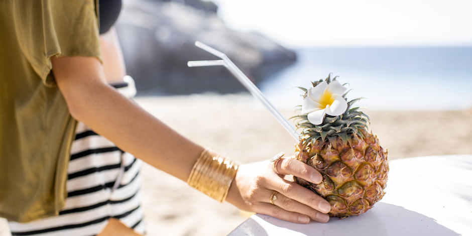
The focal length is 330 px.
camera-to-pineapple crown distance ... 0.367 meters.
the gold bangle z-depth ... 0.419 meters.
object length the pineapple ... 0.155 meters.
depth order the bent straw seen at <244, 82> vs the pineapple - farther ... The bent straw.
